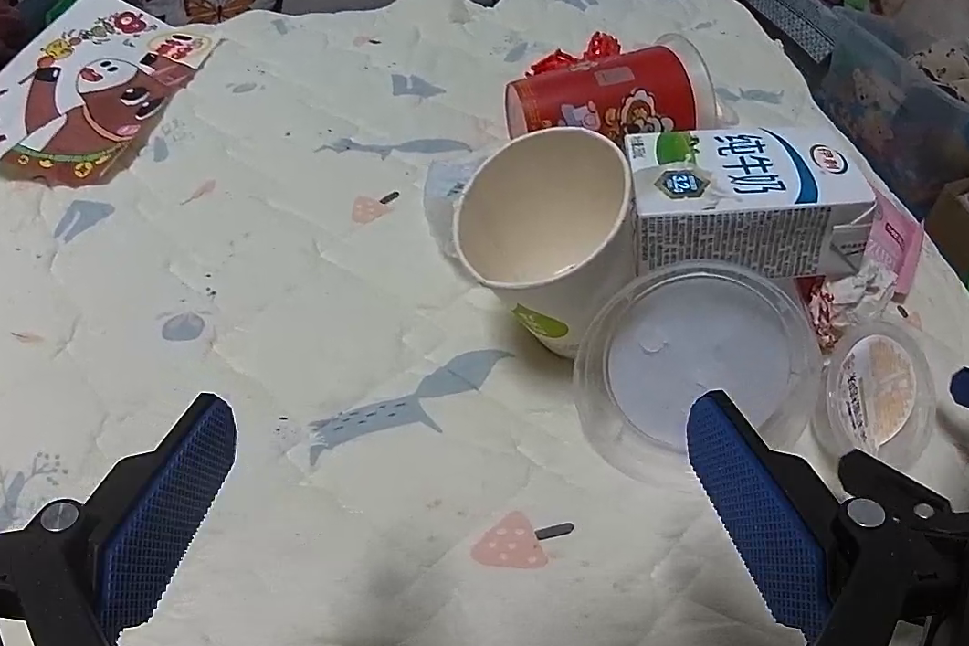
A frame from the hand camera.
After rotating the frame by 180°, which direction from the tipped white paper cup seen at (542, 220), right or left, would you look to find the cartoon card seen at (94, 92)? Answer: Right
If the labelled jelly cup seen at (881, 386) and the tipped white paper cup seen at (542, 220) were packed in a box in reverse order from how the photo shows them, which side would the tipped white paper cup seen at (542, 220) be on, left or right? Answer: Right
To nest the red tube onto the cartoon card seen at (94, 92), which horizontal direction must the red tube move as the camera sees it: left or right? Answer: Left
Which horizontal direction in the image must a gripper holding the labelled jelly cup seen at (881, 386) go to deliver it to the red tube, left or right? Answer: Left
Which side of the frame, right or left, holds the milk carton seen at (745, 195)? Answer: Right
